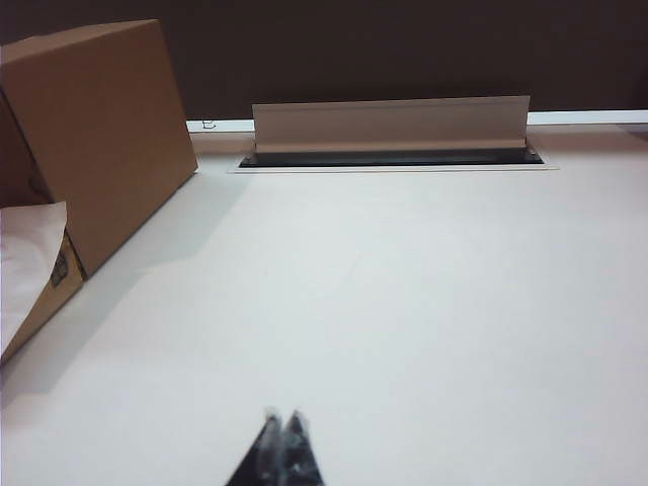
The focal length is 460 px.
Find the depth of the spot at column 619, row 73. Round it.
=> 24 inches
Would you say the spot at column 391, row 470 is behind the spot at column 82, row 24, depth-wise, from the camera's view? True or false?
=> false
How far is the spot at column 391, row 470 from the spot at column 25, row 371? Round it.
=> 10 inches
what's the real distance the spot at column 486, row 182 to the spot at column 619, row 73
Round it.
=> 11 inches
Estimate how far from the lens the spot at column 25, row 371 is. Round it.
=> 12 inches
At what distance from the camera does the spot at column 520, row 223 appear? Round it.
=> 17 inches
